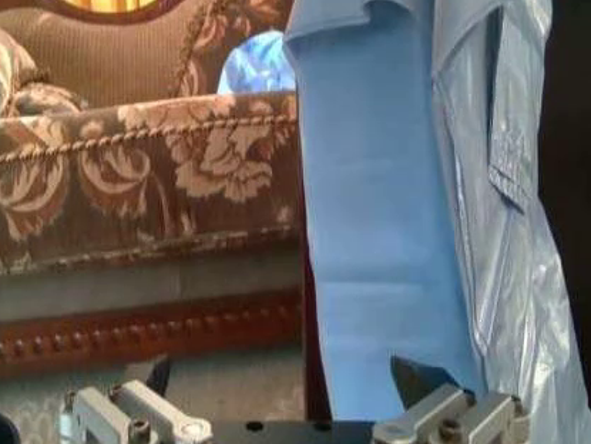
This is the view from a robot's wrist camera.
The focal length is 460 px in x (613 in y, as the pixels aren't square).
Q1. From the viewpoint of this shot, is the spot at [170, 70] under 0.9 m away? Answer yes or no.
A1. no

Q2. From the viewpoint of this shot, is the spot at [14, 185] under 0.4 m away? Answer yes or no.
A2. no

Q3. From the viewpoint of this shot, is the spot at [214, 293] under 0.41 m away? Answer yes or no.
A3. no

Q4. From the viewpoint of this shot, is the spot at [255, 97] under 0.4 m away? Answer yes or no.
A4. no

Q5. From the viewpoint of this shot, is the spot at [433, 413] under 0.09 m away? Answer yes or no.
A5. no

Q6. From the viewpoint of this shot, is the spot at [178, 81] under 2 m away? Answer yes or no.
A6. yes

